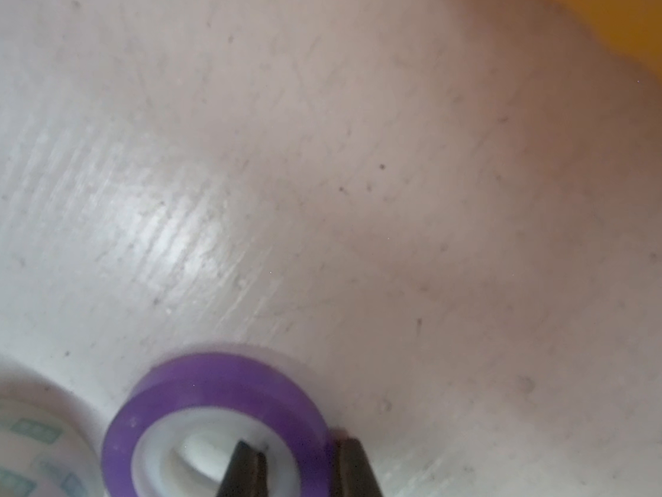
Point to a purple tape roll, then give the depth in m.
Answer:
(225, 382), 0.087 m

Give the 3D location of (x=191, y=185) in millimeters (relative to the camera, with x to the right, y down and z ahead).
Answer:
(-28, -12, 77)

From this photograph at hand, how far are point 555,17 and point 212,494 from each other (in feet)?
0.402

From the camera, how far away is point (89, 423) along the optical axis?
97mm

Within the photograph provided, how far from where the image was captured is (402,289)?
0.284 feet

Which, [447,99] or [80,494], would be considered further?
[80,494]

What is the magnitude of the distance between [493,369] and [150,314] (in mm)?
78

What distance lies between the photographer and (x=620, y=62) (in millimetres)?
72

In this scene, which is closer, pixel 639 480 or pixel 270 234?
pixel 270 234

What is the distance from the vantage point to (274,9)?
6.7cm

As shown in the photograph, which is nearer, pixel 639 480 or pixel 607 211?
pixel 607 211

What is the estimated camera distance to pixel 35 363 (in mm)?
90

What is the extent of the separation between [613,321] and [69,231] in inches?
4.59

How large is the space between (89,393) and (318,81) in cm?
8.5

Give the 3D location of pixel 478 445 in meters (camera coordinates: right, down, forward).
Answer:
(0.036, 0.045, 0.101)

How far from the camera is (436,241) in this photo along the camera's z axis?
0.272ft

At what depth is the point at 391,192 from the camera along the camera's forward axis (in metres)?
0.079

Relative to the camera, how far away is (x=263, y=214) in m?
0.080
